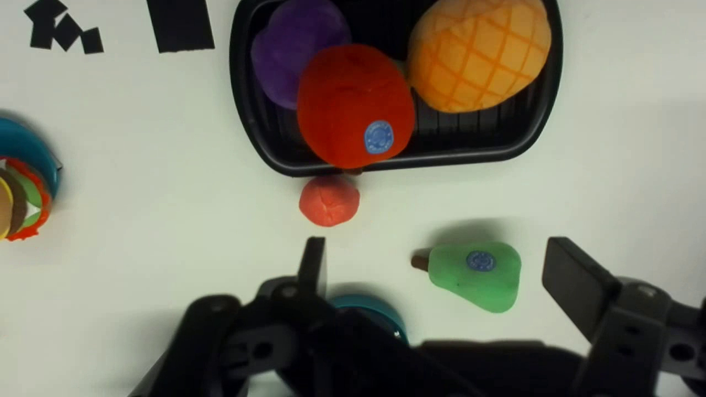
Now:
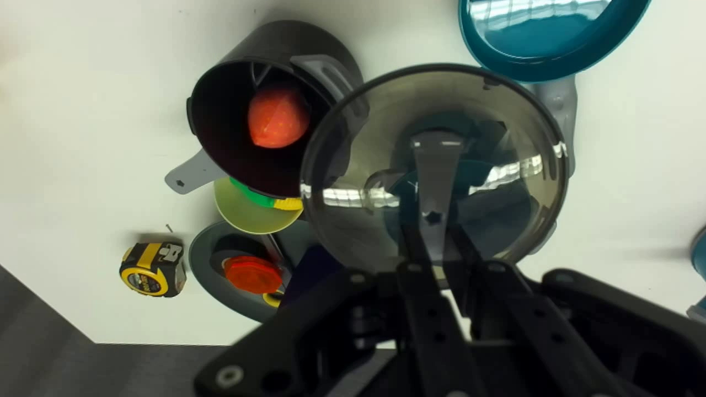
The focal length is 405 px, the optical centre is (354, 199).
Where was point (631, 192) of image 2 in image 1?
out of view
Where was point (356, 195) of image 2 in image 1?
out of view
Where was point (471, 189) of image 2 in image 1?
out of view
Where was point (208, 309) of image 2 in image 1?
out of view
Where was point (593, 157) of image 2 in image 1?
out of view
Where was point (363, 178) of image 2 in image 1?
out of view
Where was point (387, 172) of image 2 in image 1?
out of view
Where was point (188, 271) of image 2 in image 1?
out of view
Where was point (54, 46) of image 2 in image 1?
[22, 336]
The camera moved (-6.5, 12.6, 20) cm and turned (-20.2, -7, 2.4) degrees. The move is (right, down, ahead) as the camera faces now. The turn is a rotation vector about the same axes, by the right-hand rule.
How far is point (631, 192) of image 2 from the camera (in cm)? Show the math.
In image 1: out of view, so can't triangulate
Depth by eye ≈ 37.5 cm
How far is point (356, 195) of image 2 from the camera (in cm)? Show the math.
In image 1: out of view, so can't triangulate
Depth by eye ≈ 17.6 cm
